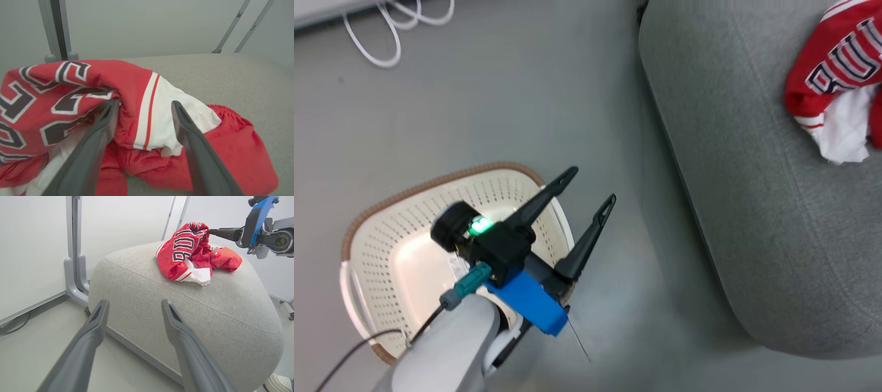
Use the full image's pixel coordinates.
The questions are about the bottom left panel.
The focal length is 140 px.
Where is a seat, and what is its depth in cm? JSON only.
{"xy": [228, 303], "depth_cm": 30.9}
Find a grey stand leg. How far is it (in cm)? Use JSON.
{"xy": [69, 274], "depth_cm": 64.2}
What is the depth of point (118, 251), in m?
0.484
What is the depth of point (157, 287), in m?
0.351
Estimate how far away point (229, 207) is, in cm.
104.2
